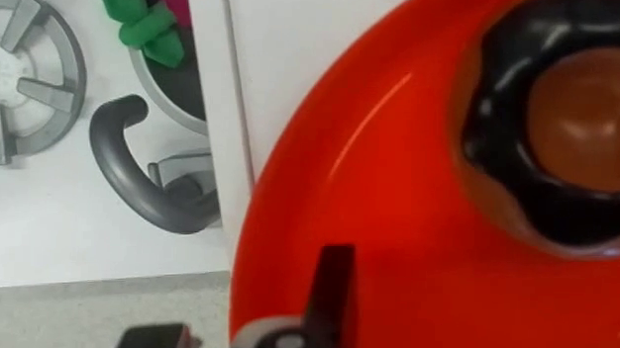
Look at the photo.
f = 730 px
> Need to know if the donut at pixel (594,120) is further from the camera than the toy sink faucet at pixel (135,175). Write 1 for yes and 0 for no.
0
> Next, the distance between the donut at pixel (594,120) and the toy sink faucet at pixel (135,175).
about 35cm
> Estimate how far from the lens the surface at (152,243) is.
about 63cm
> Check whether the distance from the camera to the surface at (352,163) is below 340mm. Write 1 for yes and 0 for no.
1
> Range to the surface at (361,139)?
about 17cm
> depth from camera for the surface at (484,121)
about 14cm
